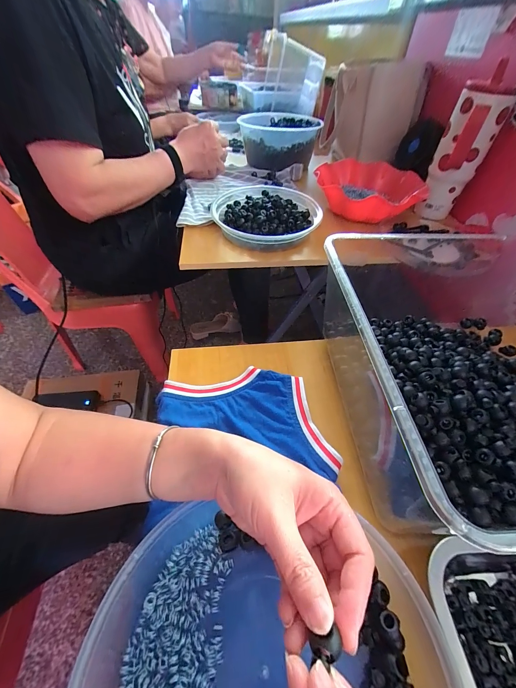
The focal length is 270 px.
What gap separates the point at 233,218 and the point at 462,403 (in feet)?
1.554

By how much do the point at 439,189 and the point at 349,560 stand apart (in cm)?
79.3

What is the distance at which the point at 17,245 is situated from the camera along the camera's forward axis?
0.801 m

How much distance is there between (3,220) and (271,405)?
0.977m

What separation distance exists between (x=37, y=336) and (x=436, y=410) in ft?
4.834

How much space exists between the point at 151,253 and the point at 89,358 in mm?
614

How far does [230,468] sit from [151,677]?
0.149 meters

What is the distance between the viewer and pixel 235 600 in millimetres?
211

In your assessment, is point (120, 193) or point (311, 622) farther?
point (120, 193)

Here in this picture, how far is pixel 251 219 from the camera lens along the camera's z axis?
0.522 metres

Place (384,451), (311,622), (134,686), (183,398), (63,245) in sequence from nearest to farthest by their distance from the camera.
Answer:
(311,622) → (134,686) → (384,451) → (183,398) → (63,245)

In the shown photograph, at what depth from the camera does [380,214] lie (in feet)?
1.908

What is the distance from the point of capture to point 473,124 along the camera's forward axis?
53.5 centimetres

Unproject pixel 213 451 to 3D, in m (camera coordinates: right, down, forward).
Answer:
(-0.033, 0.079, 0.200)

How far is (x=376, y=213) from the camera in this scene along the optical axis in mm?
575

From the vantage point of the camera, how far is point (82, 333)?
1149 millimetres

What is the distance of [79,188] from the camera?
0.490m

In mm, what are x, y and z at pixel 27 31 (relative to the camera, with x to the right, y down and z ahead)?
(-365, -496, 431)

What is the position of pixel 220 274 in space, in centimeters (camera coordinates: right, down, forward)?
(-16.3, -30.1, 117.7)

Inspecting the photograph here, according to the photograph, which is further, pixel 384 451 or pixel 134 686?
pixel 384 451

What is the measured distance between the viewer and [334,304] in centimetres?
38.5

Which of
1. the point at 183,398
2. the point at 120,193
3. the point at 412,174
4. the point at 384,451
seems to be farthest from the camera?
the point at 412,174

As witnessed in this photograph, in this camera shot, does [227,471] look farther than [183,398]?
No
